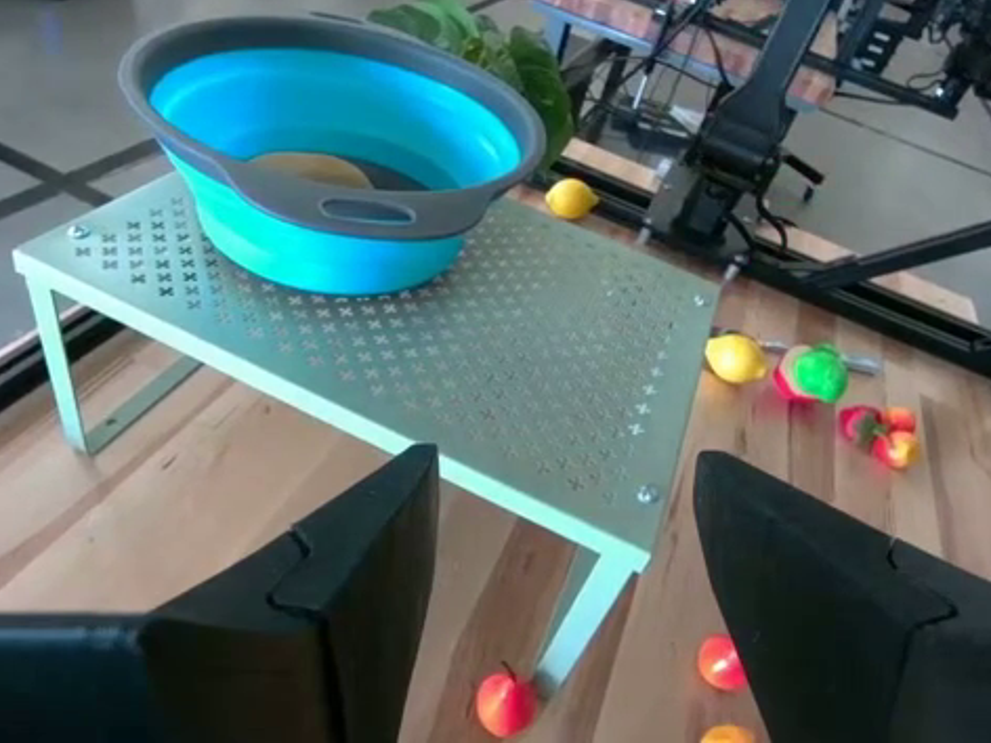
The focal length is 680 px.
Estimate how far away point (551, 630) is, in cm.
40.4
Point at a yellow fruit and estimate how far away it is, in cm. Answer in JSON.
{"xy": [572, 198], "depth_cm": 74.6}
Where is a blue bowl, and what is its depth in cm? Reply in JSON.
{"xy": [259, 85], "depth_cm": 38.3}
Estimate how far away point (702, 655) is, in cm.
40.3
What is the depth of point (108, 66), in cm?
254.9
